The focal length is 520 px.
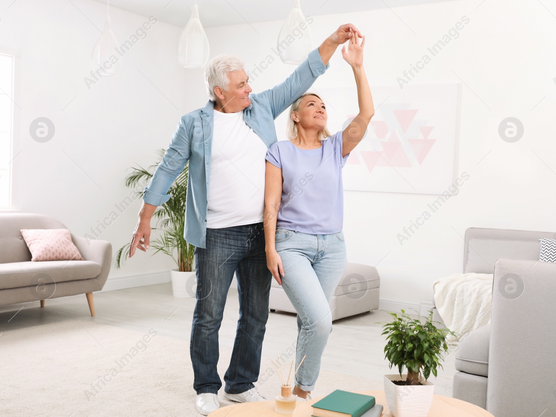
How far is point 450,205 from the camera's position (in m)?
4.60

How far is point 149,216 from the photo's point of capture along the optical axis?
2.27 m

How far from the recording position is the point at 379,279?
188 inches

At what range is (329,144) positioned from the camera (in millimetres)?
2190

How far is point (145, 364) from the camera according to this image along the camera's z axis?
2991 millimetres

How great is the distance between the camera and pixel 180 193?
16.9ft

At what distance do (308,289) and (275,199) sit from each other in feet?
1.33

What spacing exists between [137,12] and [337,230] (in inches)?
170

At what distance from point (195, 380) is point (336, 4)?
3.80 m

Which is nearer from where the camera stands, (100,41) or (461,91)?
(100,41)

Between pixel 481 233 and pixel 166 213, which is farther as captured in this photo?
pixel 166 213

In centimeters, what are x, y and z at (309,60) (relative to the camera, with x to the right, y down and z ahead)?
(14, -64, 228)

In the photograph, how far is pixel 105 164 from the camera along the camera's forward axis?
17.2ft

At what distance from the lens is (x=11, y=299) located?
358cm

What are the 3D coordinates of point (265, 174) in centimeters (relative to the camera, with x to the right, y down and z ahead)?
(-5, -14, 220)

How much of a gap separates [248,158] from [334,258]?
563mm

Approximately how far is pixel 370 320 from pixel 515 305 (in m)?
2.59

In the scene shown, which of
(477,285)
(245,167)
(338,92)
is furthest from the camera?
(338,92)

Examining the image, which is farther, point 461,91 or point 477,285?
point 461,91

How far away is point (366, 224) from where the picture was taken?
16.4ft

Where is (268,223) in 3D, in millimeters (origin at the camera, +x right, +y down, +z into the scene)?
(-39, 60, 2105)

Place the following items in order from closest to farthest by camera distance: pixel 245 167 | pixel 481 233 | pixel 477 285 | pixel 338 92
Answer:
pixel 245 167 < pixel 477 285 < pixel 481 233 < pixel 338 92

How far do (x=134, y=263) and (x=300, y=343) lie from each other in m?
3.89
